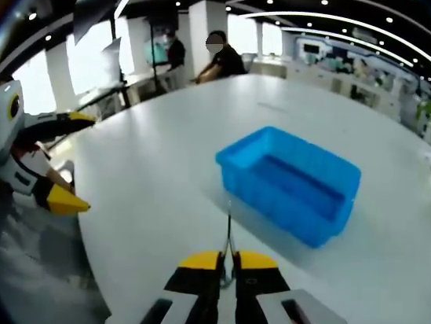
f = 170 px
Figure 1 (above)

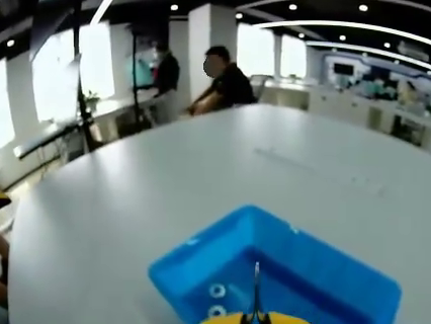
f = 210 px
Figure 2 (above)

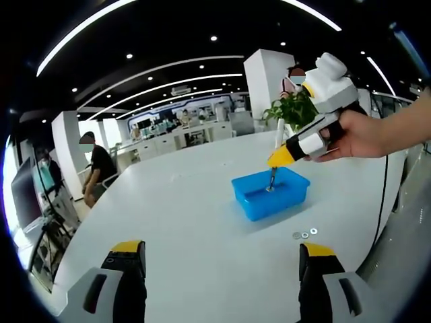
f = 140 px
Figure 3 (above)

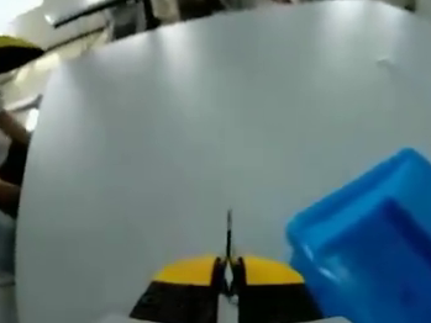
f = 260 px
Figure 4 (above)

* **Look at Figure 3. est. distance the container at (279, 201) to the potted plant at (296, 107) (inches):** 21
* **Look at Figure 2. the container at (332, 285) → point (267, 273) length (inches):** 3
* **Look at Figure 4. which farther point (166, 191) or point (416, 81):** point (416, 81)
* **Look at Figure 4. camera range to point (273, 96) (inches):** 13
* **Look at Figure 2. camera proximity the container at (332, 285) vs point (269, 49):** container at (332, 285)
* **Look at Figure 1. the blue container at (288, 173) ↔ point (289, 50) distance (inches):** 234
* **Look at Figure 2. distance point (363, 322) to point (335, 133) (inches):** 25
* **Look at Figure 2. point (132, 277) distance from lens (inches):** 8
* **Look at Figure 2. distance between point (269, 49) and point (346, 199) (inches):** 214
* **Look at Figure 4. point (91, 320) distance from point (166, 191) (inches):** 5
